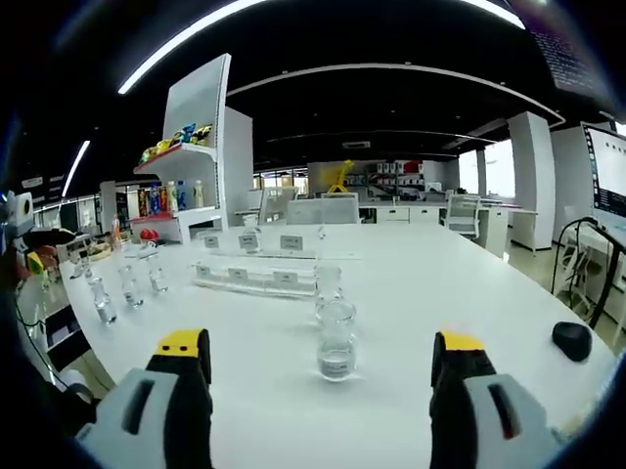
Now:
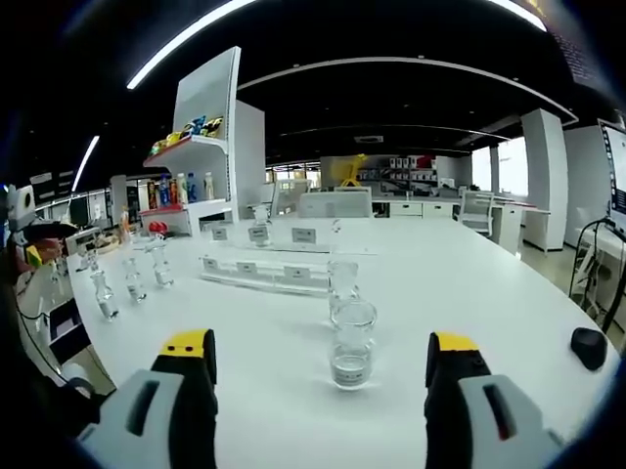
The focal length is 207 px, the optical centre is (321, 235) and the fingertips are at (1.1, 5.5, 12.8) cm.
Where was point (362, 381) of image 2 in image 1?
[347, 373]
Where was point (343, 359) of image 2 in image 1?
[329, 353]
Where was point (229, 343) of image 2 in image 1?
[223, 348]
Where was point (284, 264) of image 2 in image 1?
[273, 269]
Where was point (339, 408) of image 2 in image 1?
[327, 400]
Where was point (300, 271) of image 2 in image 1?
[289, 275]
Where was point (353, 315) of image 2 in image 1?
[334, 311]
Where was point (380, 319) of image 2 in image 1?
[364, 318]
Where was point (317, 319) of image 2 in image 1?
[305, 320]
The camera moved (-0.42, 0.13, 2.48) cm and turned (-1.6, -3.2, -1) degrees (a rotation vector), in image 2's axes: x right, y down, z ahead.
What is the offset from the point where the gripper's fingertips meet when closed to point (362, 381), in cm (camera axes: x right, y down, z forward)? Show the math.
Same point in image 1: (347, 373)
Lens distortion: too large to triangulate
Depth by eye: about 16.5 cm
Right of the camera: about 4.1 cm
Down from the camera: about 14.5 cm
Offset = (right, down, depth) - fingertips = (4.1, 14.5, 16.5) - (1.1, 5.5, 12.8) = (3.0, 9.0, 3.7) cm
Between the fingers? no
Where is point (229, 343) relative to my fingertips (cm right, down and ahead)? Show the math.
Same point in image 1: (223, 348)
Lens distortion: too large to triangulate
Depth by eye: about 23.6 cm
Right of the camera: about -12.6 cm
Down from the camera: about 14.8 cm
Offset = (right, down, depth) - fingertips = (-12.6, 14.8, 23.6) - (1.1, 5.5, 12.8) = (-13.7, 9.3, 10.8) cm
Between the fingers? no
